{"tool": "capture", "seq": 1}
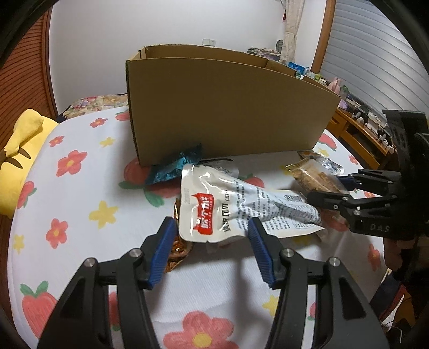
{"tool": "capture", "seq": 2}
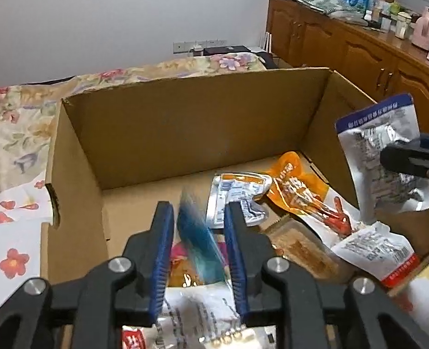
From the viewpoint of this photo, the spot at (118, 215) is 0.290 metres away.
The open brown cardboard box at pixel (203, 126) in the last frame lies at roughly 0.301 metres from the camera.
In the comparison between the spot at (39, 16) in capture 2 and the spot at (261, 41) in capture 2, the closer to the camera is the spot at (39, 16) in capture 2.
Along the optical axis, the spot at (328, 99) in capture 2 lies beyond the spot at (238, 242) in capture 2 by 0.225 metres.
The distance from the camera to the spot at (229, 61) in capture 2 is 1.272 metres.
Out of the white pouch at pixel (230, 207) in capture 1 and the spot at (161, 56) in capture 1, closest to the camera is the white pouch at pixel (230, 207) in capture 1.
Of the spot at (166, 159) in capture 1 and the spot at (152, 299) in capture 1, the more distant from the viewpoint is the spot at (166, 159) in capture 1.
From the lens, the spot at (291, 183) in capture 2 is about 0.318 metres away.
